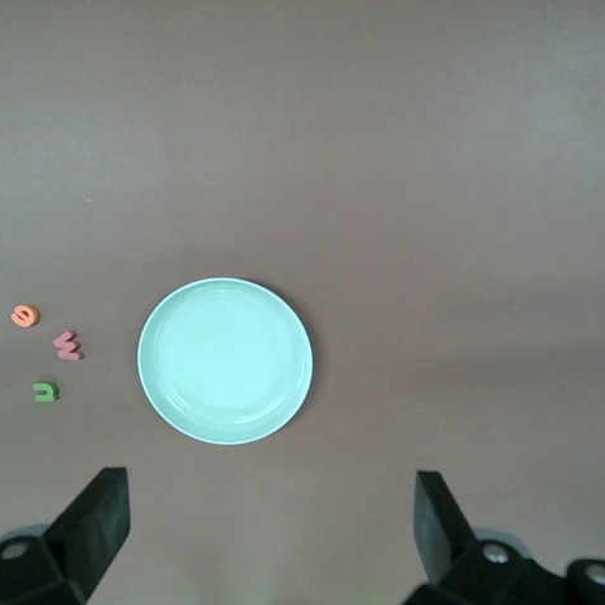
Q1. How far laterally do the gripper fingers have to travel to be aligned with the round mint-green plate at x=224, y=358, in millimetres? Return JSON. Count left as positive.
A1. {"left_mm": 83}

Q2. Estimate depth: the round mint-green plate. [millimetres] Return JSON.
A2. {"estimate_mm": 574}

